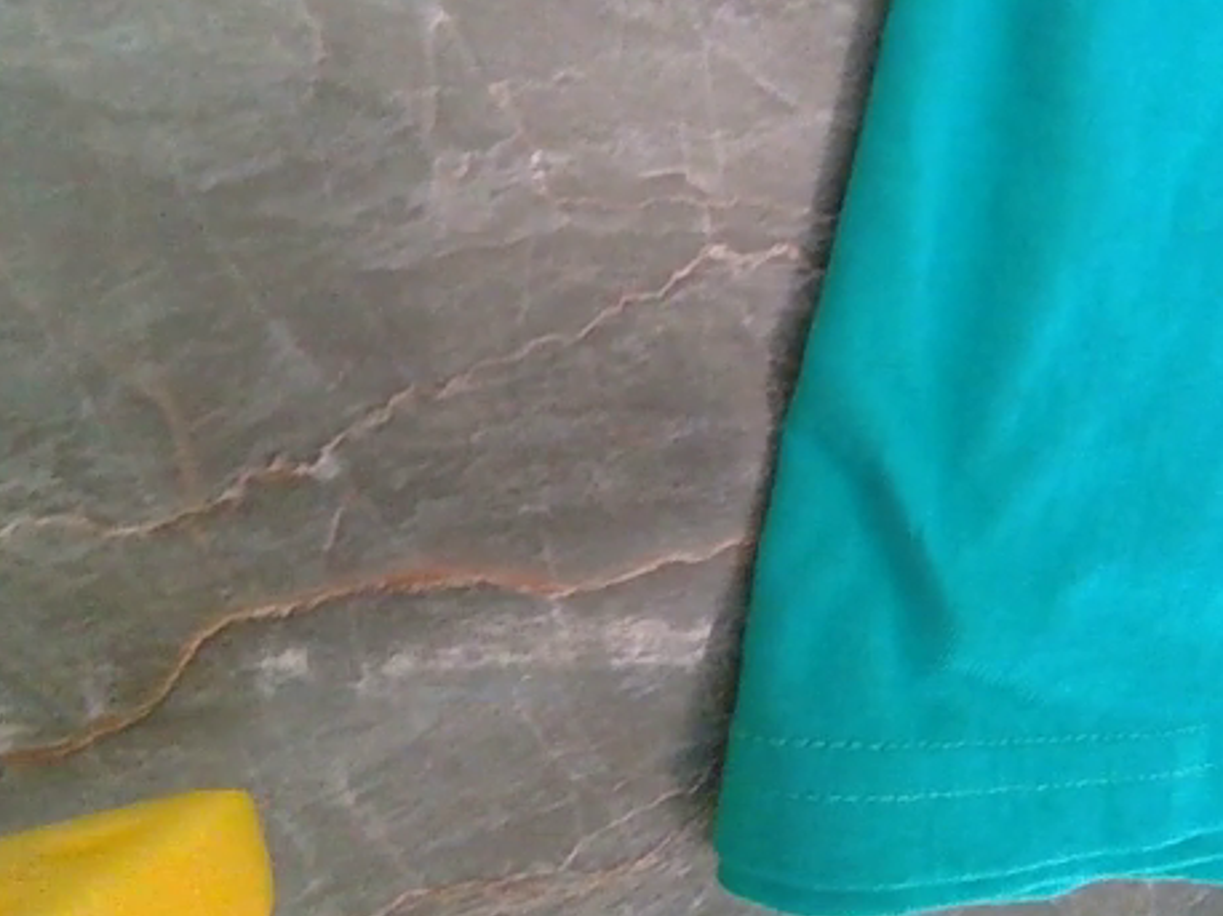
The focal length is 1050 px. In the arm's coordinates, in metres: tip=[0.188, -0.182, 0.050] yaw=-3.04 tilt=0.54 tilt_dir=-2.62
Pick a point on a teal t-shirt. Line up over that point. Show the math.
Teal t-shirt: pixel (1178, 498)
Going straight down, the gripper lands at: (618, 640)
Offset right in the picture ≈ 0.087 m
Offset up in the picture ≈ 0.006 m
Picture right, in the arm's axes = (cos(yaw), sin(yaw)) = (cos(-3.04), sin(-3.04)) = (-0.995, -0.101)
Picture up, in the arm's axes = (-sin(yaw), cos(yaw)) = (0.101, -0.995)
Move = offset right × picture right + offset up × picture up = 0.087 × (-0.995, -0.101) + 0.006 × (0.101, -0.995) = (-0.086, -0.015) m
New position = tip + move = (0.188, -0.182) + (-0.086, -0.015) = (0.102, -0.197) m
Length of the move = √((-0.086)² + (-0.015)²) = 0.087 m
Lined up before the move (within 0.02 m)? 0.087 ≥ 0.02, so no
